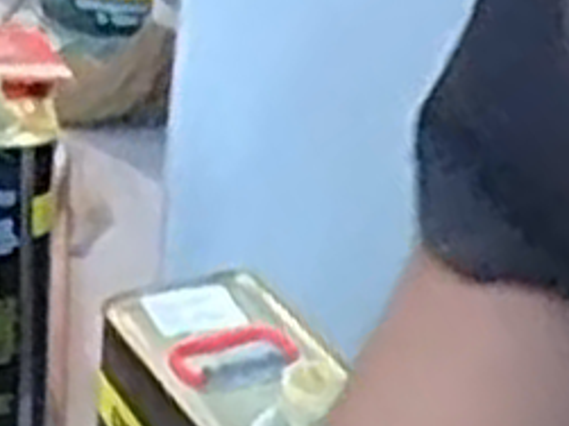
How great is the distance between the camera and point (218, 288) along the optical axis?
2.751 feet

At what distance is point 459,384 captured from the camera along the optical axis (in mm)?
350

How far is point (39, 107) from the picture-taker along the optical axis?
0.95 m

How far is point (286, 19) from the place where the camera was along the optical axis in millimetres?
1136

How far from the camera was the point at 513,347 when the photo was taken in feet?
1.17

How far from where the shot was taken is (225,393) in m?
0.77

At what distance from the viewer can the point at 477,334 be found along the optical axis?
14.12 inches

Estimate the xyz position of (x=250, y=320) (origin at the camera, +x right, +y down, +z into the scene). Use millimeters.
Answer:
(-16, 51, 829)

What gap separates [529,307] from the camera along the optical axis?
363 mm

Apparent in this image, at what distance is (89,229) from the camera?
1.35m

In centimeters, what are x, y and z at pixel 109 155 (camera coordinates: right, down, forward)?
(-14.2, -4.7, 140.0)

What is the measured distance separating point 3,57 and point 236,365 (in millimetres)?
285

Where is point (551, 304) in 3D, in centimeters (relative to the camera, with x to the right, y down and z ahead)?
(5.5, 1.9, 36.3)
